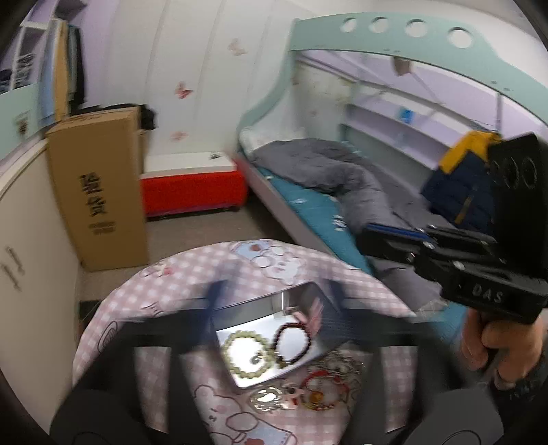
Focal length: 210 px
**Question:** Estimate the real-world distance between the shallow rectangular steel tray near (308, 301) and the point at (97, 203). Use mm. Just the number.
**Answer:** 986

